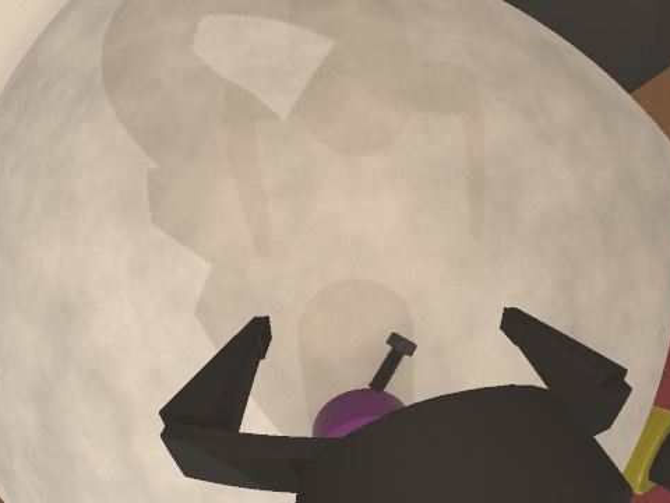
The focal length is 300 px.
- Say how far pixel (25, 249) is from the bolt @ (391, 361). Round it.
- 26cm
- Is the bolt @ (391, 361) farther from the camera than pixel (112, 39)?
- no
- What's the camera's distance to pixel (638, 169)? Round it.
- 16cm
